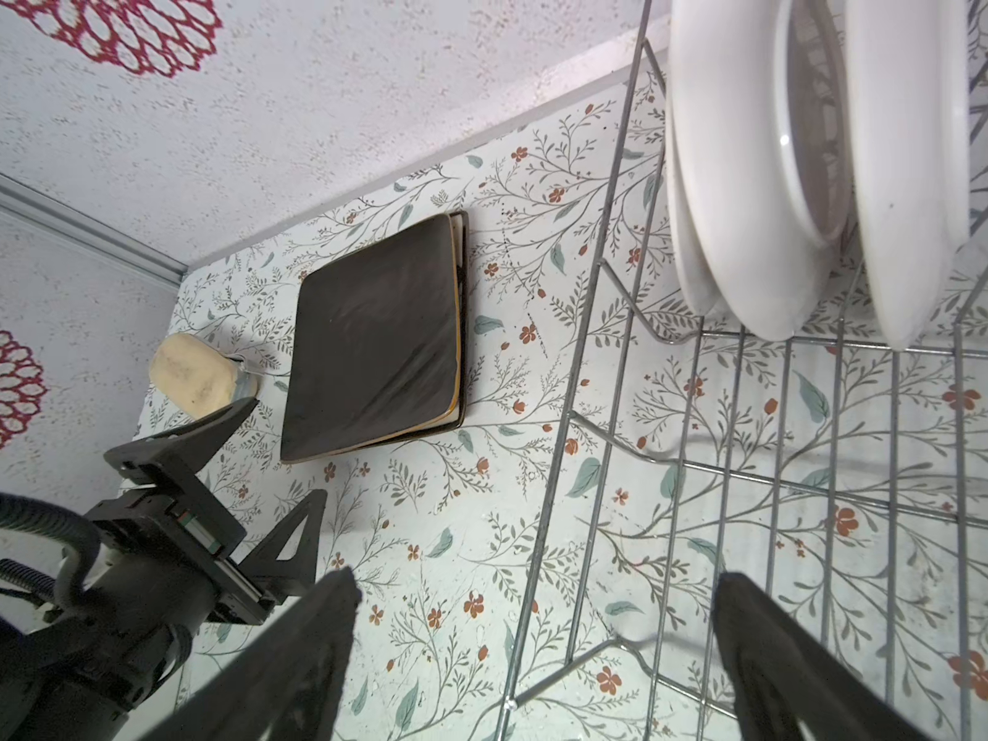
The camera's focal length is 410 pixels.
- If the image centre were the origin and the x-axis pointed left, would the white plate seen at [906, 37]'s x value be positive or negative?
= negative
- Does the part of the white plate seen at [906, 37] fall inside the left half of the frame?
= no
